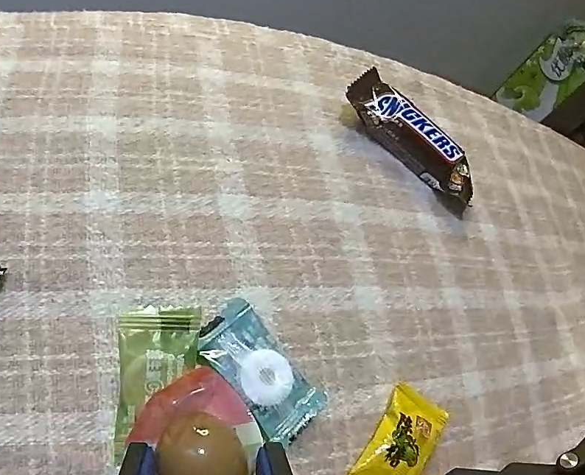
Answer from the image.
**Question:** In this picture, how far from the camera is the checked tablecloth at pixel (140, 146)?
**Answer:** Approximately 6.5 inches.

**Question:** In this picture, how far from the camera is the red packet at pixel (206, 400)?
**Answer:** Approximately 4.7 inches.

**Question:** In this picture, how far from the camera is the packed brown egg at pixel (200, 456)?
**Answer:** Approximately 4.1 inches.

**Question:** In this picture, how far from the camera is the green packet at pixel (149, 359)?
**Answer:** Approximately 4.8 inches.

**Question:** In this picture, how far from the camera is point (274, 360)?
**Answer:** Approximately 5.5 inches.

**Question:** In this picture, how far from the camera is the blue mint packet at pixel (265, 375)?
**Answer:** Approximately 5.4 inches.

